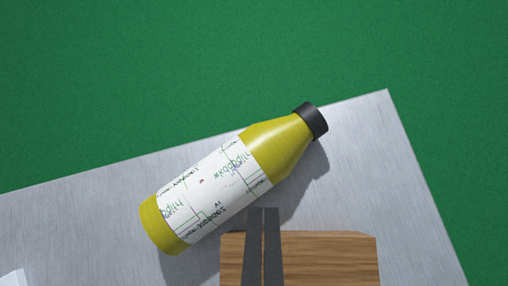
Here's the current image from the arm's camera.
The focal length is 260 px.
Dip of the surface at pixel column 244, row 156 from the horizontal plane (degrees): 6
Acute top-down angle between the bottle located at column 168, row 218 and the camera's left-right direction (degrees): 35
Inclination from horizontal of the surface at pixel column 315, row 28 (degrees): 0
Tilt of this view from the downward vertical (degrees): 14
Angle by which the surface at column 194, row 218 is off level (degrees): 30
